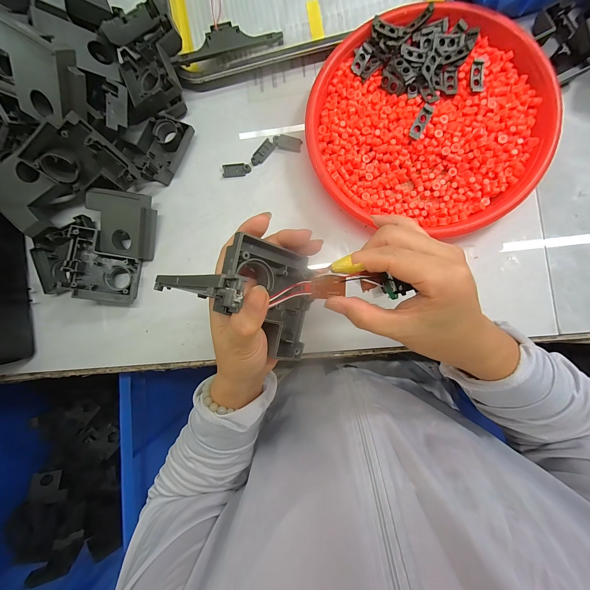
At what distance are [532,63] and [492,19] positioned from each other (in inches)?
2.46

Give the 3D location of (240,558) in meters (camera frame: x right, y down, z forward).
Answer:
(-0.034, 0.166, 0.164)

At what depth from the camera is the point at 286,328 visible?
0.222 metres

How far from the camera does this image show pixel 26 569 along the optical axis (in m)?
0.630

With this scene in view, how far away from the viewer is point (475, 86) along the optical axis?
28.3 cm

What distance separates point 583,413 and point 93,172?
0.536 metres

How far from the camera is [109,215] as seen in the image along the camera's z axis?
12.08 inches

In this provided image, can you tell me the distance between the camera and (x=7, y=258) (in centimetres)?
34.4

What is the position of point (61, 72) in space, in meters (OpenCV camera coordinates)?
(-0.213, -0.204, 0.238)

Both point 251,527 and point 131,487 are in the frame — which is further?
point 131,487

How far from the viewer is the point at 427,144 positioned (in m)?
0.288

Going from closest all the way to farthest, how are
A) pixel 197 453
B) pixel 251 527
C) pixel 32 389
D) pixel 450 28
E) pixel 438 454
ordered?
pixel 251 527 < pixel 438 454 < pixel 197 453 < pixel 450 28 < pixel 32 389

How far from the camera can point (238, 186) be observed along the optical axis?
329mm

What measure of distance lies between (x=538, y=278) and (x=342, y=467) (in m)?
0.293

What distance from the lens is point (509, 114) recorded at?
0.278 m

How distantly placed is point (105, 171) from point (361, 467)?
0.387 m

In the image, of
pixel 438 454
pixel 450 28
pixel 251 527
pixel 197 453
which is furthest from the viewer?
pixel 450 28

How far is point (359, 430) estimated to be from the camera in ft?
0.705

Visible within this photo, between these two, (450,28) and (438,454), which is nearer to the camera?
(438,454)

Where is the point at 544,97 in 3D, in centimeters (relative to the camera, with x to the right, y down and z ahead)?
(26.0, -20.5, 27.1)

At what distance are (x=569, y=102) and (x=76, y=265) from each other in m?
0.596

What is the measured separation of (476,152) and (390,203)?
0.101m
